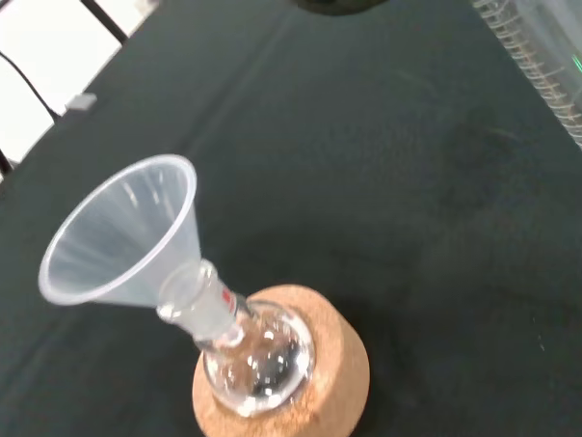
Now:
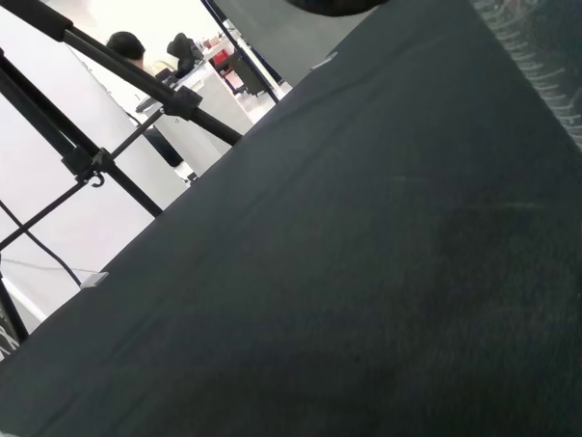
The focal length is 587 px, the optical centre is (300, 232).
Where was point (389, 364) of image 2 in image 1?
[417, 239]
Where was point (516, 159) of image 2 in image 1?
[505, 85]
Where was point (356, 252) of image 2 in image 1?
[375, 140]
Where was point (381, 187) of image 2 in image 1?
[389, 78]
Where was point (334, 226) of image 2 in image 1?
[350, 108]
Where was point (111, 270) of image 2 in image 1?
[97, 94]
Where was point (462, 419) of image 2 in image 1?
[470, 281]
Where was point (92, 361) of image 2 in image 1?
hidden
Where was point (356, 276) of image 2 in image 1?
[379, 163]
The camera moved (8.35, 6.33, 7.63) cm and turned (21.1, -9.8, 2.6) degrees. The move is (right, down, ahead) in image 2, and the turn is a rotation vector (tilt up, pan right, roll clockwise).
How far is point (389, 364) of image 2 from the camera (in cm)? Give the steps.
In image 1: (417, 239)
Lens distortion: small
With the camera's turn undone = (417, 239) rotated by (-21.1, 9.8, -2.6) degrees = (547, 465)
Parallax in x = 547 - 389 = 158 px
Pixels from centre = 547 - 300 = 247 px
Depth = (focal length * move right - pixels from centre * move ahead) / parallax = (587 * 8.35 - 247 * 7.63) / 158 = (4901.45 - 1884.61) / 158 = 3016.84 / 158 = 19.1 cm
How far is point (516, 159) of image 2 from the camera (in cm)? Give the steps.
In image 1: (505, 85)
Lens distortion: small
With the camera's turn undone = (505, 85) rotated by (-21.1, 9.8, -2.6) degrees = (617, 290)
Parallax in y = 290 - 159 = 131 px
Pixels from centre = 290 - 232 = 58 px
Depth = (focal length * move down - pixels from centre * move ahead) / parallax = (587 * 6.33 - 58 * 7.63) / 131 = (3715.71 - 442.54) / 131 = 3273.17 / 131 = 25.0 cm
